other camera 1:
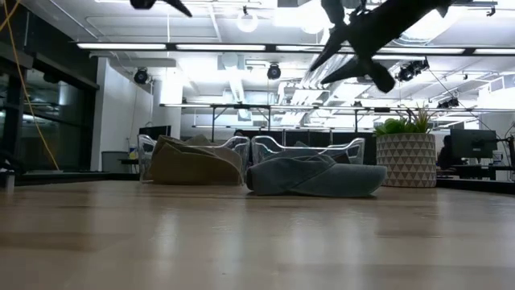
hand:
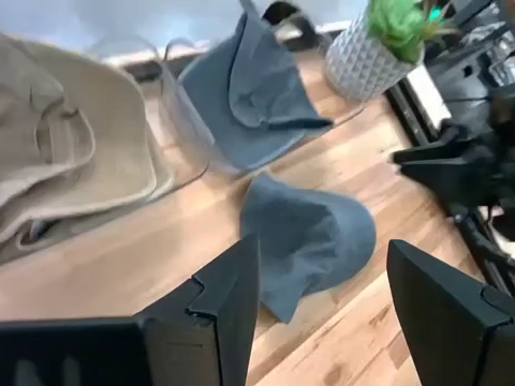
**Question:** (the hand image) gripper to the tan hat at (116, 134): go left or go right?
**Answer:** left

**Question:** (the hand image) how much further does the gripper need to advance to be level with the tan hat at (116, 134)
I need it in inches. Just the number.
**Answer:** 11.3

